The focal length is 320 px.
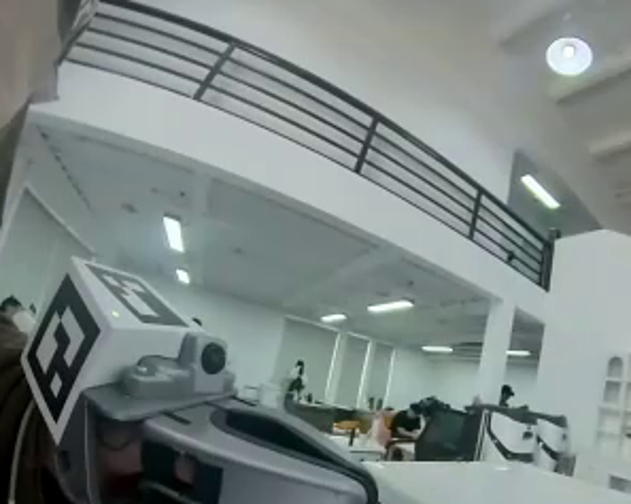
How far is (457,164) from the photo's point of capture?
145.39 inches

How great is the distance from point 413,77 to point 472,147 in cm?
110.7

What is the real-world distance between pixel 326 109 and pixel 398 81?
1.12 meters

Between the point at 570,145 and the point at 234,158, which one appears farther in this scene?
the point at 570,145

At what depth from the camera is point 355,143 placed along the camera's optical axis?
3.21m

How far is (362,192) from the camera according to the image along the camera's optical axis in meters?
3.00

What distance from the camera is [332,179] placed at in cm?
294.9

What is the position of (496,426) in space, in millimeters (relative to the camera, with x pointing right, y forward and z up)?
(1525, 2185, -1484)

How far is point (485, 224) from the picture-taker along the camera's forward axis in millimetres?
3624

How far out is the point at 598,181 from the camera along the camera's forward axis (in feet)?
14.52

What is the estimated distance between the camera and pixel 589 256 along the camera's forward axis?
3.09 meters

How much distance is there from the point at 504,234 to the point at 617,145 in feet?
10.11

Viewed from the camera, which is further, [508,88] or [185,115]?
[508,88]

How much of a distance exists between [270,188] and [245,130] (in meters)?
0.53

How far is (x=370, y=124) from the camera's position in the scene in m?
3.27

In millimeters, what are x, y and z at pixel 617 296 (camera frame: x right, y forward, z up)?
(3257, 2517, -250)

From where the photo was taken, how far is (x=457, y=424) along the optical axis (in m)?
2.48

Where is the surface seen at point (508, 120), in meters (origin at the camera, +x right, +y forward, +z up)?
(2.513, 4.102, 2.053)

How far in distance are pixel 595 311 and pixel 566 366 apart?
0.76 metres

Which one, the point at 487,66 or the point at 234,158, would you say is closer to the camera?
the point at 234,158

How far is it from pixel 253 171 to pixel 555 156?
170.30 inches
